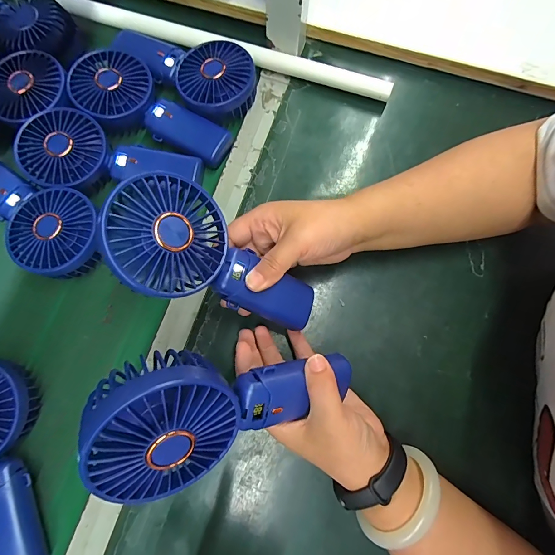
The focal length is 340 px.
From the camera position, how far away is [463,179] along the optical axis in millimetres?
301

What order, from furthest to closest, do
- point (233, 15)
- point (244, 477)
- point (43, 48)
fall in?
1. point (233, 15)
2. point (43, 48)
3. point (244, 477)

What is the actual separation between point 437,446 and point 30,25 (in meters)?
0.613

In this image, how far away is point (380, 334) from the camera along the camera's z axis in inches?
13.59

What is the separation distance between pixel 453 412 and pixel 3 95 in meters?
0.563

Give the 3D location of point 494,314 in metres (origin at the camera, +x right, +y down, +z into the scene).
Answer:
(0.224, 0.038, 0.354)

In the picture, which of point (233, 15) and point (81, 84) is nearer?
point (81, 84)

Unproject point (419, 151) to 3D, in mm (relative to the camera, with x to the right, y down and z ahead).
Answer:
(164, -145, 395)

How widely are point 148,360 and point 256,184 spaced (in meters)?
0.214

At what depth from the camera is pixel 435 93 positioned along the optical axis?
41.6cm

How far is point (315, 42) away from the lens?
42.2 centimetres

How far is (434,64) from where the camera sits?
41.1cm

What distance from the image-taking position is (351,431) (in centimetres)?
23.8

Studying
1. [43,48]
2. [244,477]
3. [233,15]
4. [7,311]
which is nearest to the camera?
[244,477]

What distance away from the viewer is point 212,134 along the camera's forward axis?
0.379m

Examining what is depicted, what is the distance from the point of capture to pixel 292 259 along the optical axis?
26.7 cm

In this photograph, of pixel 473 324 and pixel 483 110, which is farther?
pixel 483 110

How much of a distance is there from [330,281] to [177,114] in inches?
9.70

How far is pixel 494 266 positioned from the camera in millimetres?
381

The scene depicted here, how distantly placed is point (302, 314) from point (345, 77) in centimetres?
28.3

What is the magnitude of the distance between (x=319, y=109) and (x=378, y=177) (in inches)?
4.30

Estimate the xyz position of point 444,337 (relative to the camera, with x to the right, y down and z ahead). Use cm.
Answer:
(16.9, 6.0, 34.7)

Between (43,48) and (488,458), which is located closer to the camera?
(488,458)
